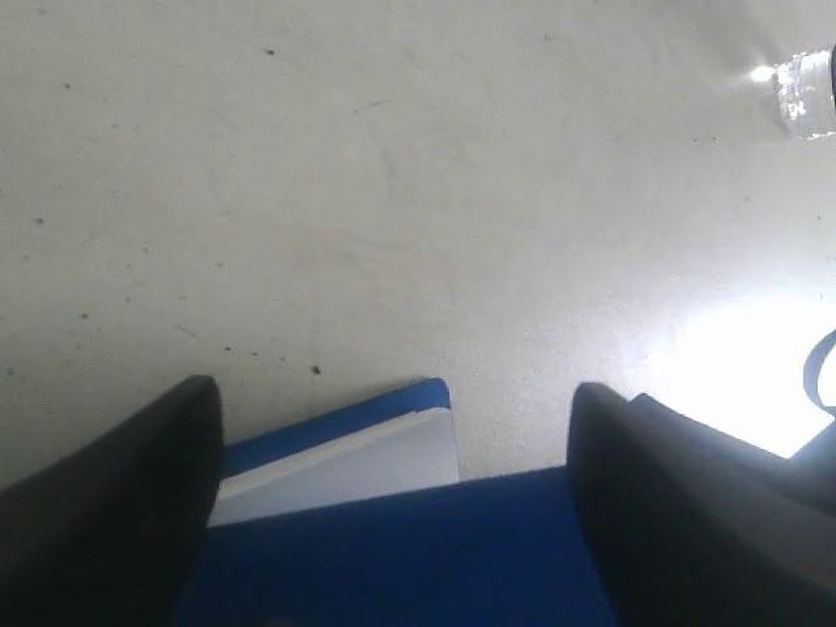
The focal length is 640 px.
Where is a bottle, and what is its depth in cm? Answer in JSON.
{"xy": [805, 79], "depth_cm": 46.0}
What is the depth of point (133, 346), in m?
0.154
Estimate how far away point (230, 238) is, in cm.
17.3
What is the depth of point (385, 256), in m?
0.209
